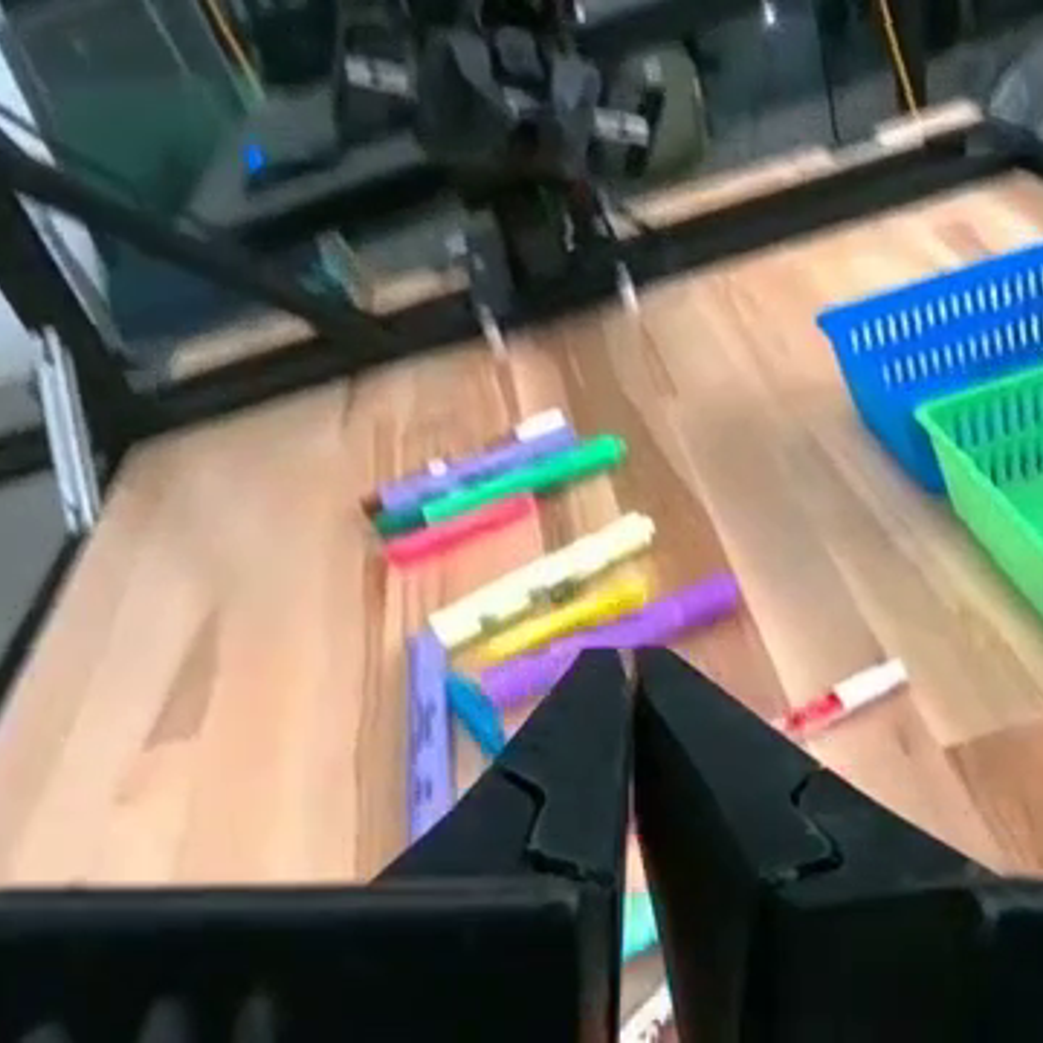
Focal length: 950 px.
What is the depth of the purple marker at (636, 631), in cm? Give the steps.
True span ≈ 12.0 cm
Edges: (484, 693), (736, 591)
Span in pixels = sqrt((736 - 484)^2 + (693 - 591)^2) = 272 px
Distance from the camera = focal length * true span / span in pixels = 950 * 12.0 / 272 = 41.9 cm
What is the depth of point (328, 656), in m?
0.48
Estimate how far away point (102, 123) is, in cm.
295.3
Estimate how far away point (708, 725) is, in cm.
8.3
